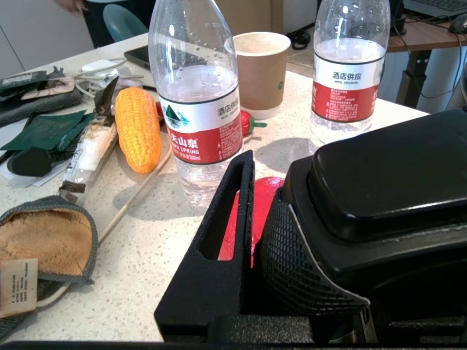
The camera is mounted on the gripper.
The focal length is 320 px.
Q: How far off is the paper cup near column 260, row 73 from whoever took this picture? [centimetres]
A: ~37.6 cm
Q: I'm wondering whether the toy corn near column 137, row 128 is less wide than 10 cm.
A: yes
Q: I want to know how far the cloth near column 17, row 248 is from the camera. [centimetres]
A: ~22.5 cm
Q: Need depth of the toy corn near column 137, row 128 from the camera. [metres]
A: ~0.342 m
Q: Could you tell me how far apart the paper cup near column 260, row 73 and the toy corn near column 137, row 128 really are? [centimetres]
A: ~15.4 cm
